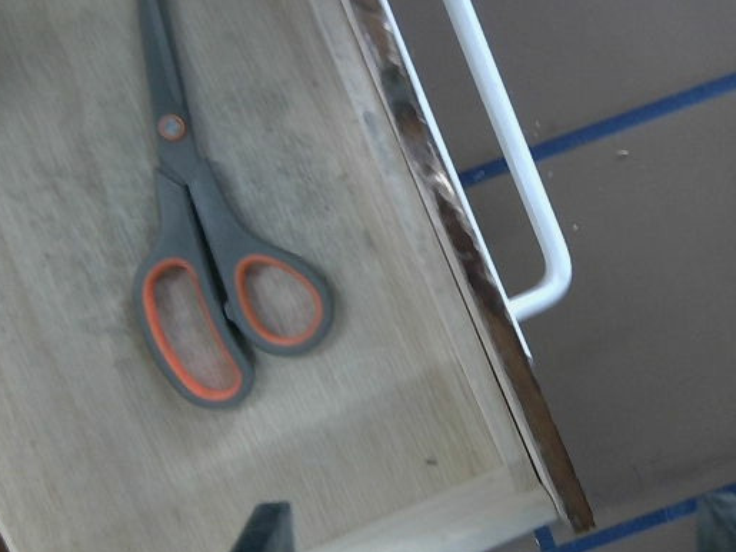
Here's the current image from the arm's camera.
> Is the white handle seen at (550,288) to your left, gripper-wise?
No
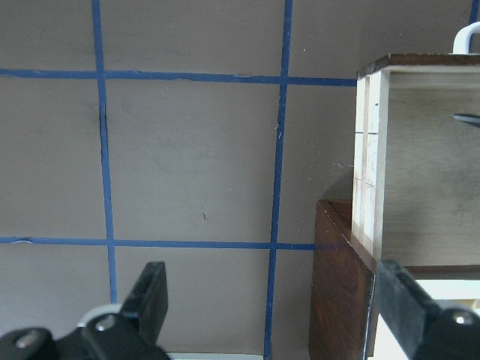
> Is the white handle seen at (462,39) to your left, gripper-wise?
No
